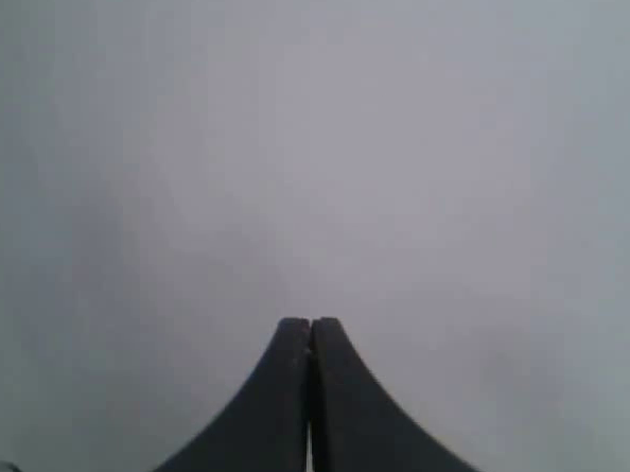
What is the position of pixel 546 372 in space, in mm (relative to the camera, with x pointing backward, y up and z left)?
(-546, -138, -235)

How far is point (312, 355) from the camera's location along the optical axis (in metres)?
0.102

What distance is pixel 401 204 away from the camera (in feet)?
1.718

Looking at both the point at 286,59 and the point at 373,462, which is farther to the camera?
the point at 286,59

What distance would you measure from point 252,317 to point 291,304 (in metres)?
0.041

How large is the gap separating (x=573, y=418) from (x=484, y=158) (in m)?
0.282

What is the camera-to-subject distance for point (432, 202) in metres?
0.523

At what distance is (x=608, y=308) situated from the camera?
53.6 centimetres

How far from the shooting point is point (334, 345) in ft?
0.346

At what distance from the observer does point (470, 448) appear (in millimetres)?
557

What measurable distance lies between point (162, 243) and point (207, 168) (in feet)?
0.292

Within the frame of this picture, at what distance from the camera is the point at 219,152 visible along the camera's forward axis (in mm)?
522

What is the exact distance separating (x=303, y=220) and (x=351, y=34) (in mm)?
189

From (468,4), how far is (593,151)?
0.188m

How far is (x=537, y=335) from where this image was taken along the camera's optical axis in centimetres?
54.1

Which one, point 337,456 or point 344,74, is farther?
point 344,74

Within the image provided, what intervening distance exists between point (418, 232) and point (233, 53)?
257 millimetres

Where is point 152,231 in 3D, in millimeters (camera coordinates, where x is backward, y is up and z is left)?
(-530, 4, 165)

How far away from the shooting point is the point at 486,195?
1.714ft

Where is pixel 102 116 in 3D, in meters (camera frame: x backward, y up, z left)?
(-0.520, 0.120, 0.213)

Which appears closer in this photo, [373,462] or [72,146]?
[373,462]
